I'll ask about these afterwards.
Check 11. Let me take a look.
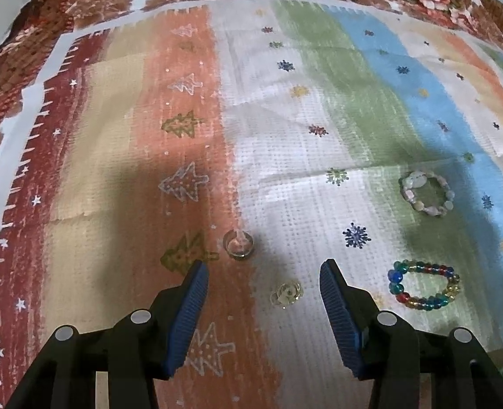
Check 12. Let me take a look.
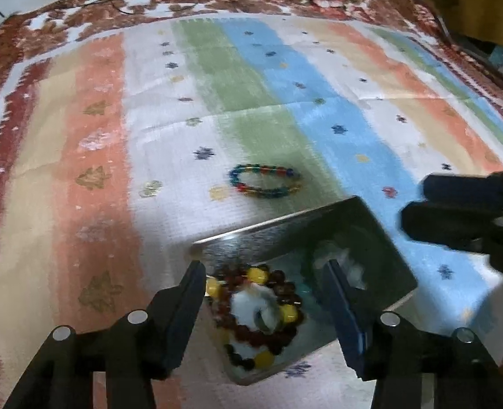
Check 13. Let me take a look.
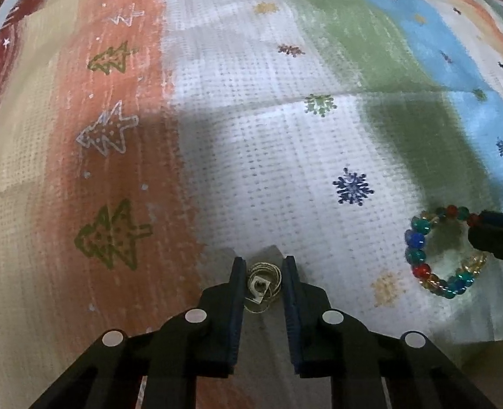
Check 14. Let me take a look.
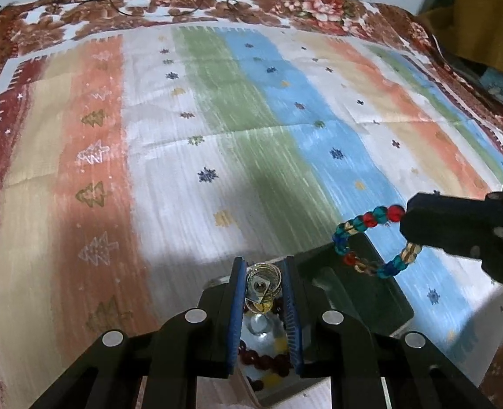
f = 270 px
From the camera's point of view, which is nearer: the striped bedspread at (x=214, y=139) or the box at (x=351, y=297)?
That would be the box.
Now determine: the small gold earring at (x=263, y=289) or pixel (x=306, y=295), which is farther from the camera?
The small gold earring at (x=263, y=289) is deeper.
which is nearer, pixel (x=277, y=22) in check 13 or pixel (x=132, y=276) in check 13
Should be pixel (x=132, y=276) in check 13.
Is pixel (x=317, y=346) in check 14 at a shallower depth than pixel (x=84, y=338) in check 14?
yes
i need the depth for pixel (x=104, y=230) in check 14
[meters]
Depth: 0.241m.
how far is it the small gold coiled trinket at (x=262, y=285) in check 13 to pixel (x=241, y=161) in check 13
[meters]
Close to 0.066m.
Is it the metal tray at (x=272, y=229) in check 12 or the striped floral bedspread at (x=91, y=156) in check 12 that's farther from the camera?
The striped floral bedspread is further away.
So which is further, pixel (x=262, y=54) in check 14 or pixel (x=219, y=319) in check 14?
Pixel (x=262, y=54) in check 14 is farther.
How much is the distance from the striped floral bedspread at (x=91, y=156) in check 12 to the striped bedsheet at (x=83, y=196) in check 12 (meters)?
Around 0.060m, point to point.
